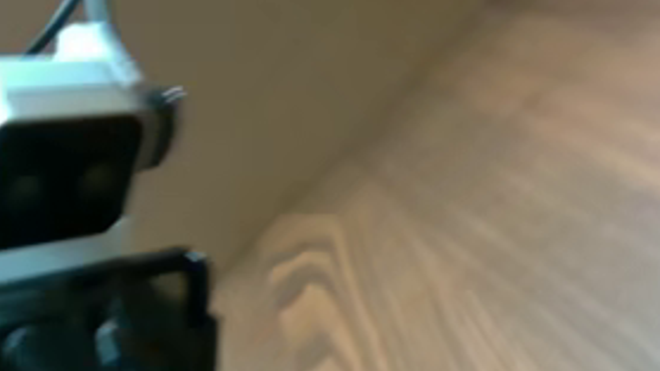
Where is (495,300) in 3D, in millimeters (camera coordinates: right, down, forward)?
(106, 77, 518)

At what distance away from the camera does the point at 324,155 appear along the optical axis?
917 mm

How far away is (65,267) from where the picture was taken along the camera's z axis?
20.5 centimetres

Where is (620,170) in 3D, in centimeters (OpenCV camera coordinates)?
(18.3, -0.8, 52.2)

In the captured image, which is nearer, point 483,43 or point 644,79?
point 644,79

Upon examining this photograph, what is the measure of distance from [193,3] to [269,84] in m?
0.12

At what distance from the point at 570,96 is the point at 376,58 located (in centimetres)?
30.3

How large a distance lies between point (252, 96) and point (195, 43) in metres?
0.09

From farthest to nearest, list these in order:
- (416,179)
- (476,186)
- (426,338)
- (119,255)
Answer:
(416,179)
(476,186)
(426,338)
(119,255)

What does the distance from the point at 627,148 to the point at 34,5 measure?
623mm

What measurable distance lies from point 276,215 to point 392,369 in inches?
16.22

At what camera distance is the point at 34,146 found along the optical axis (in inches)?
6.70

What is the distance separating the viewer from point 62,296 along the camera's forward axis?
0.20 metres

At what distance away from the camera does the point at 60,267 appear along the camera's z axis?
8.02 inches

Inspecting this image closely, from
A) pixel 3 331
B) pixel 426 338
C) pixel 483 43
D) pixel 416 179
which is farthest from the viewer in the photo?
pixel 483 43

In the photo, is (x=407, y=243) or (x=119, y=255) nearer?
(x=119, y=255)

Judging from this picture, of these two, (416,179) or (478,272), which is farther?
(416,179)

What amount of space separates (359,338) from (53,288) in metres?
0.43

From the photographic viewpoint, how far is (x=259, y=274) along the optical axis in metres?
0.86

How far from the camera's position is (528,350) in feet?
1.52

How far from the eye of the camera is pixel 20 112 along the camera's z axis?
16.3 centimetres

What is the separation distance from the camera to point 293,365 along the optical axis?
0.66 meters

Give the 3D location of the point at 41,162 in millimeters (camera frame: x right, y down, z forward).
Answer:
(-68, -5, 175)
